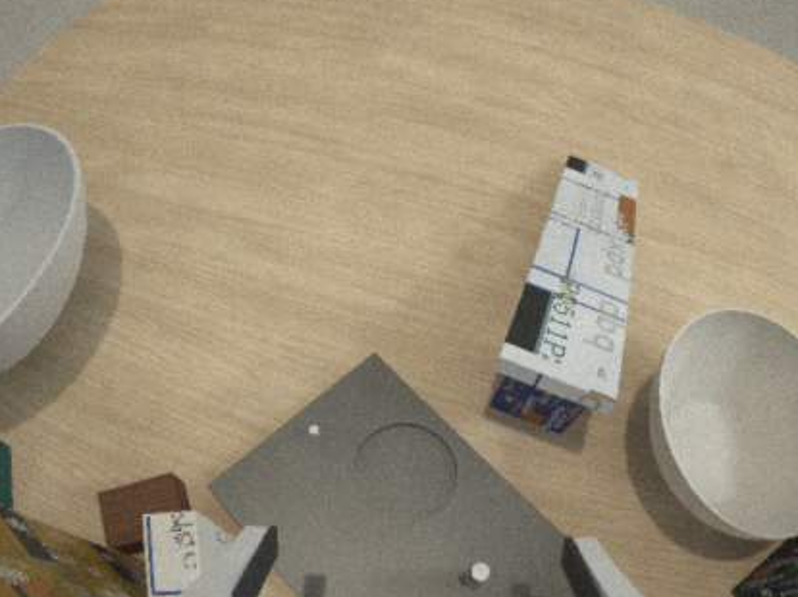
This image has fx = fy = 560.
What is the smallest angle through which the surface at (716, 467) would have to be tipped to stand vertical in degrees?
90°

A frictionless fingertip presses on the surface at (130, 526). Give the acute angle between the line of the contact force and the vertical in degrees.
0°

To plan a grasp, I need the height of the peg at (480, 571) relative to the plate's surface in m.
0.035 meters

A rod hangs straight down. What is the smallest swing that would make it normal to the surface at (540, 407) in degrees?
90°

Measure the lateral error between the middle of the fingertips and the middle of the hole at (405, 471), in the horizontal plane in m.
0.050 meters

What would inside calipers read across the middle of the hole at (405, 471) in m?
0.049 meters

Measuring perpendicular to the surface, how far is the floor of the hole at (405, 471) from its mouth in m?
0.004 meters

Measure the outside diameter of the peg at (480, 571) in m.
0.007 meters

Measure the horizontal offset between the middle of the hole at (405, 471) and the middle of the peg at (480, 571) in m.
0.058 meters

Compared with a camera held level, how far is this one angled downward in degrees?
57°

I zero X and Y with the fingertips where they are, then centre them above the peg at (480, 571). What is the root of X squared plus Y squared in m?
0.029 meters

